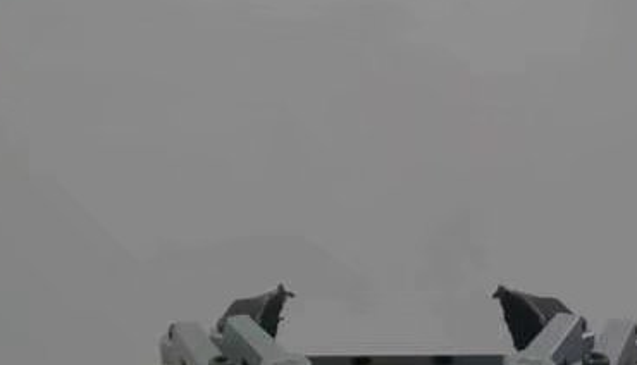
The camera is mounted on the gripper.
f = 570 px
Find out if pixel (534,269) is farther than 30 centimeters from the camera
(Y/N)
Y
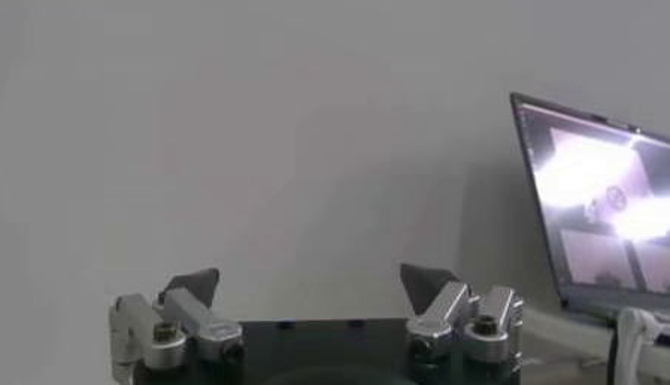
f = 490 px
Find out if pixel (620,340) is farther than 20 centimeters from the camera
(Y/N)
Y
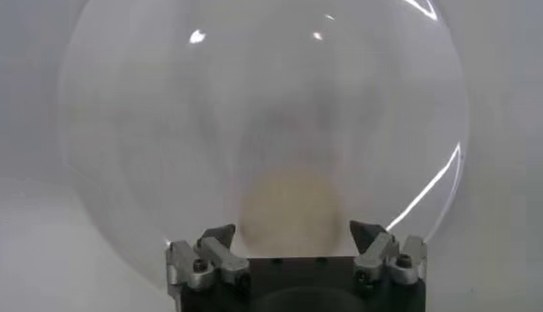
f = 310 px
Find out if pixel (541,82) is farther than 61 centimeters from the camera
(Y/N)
N
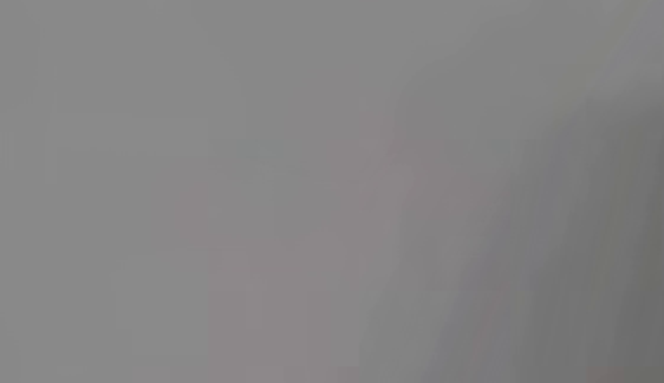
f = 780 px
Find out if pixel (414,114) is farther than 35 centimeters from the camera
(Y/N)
Y
